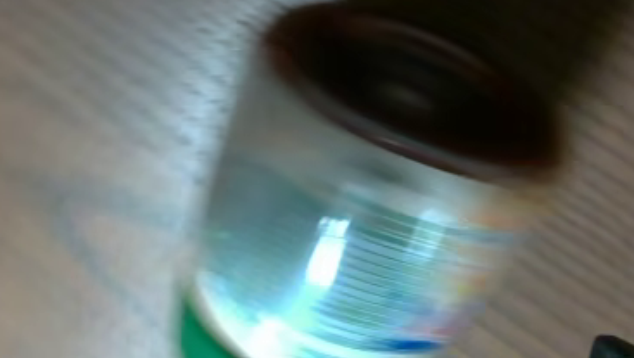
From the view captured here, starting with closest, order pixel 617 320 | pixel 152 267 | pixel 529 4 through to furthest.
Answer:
pixel 529 4 → pixel 617 320 → pixel 152 267

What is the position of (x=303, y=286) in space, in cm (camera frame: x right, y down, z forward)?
(-0.3, 2.0, 10.2)

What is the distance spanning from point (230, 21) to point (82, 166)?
0.08 meters

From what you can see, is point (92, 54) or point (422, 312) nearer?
point (422, 312)

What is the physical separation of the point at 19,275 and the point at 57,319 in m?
0.03

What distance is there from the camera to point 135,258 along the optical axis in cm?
20.4

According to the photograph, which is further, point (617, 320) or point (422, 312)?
point (617, 320)

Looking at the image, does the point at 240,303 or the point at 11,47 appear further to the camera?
the point at 11,47

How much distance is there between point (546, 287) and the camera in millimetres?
162

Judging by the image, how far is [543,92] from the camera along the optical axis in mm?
137

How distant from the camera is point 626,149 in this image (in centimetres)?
13.9

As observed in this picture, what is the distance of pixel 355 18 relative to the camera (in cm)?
13.4

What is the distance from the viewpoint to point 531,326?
17.0 centimetres

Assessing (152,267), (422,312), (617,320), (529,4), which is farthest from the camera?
(152,267)

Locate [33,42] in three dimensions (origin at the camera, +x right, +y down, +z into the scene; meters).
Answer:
(-0.089, -0.043, 0.171)

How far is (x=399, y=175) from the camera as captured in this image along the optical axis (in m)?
0.09

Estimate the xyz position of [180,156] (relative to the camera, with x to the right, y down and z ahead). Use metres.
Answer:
(-0.043, -0.007, 0.176)

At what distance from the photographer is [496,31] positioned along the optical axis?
13.4cm

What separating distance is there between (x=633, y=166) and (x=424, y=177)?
0.07m

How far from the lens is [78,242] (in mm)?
209

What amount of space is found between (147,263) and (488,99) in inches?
5.32

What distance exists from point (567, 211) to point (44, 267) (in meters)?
0.19

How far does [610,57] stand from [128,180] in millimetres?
145
